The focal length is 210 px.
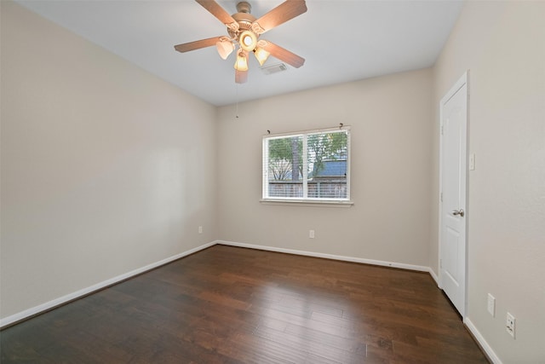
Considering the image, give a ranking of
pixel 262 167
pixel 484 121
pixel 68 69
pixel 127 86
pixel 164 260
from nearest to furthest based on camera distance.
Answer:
pixel 484 121, pixel 68 69, pixel 127 86, pixel 164 260, pixel 262 167

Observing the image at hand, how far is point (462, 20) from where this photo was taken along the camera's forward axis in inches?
71.4

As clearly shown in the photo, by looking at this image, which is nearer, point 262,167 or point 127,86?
point 127,86

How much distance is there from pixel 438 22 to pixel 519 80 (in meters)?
1.24

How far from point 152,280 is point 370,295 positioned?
2.62m

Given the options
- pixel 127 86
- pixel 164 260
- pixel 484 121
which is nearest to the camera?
pixel 484 121

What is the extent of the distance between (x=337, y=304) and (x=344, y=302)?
9 cm

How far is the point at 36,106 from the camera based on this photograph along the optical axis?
6.33 ft

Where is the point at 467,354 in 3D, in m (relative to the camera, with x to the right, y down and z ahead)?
(1.36, 1.20, 1.46)

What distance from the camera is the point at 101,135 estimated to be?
240 cm

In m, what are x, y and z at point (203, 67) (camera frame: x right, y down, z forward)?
(-0.92, -1.52, 2.76)

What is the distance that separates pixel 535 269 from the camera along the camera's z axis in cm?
105

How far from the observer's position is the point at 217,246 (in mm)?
4027

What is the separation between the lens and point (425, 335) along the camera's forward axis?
1.63 meters

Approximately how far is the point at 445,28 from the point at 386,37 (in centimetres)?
53

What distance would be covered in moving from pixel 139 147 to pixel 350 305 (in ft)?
10.4

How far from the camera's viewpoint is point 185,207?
11.6 ft

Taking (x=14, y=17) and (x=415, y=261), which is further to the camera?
(x=415, y=261)

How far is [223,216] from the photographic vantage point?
4180 mm

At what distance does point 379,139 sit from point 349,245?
5.38ft

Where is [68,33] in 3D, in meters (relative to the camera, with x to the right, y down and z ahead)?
(-2.08, -1.51, 2.12)

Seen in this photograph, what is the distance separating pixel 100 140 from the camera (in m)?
2.40

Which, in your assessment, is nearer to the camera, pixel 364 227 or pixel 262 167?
pixel 364 227
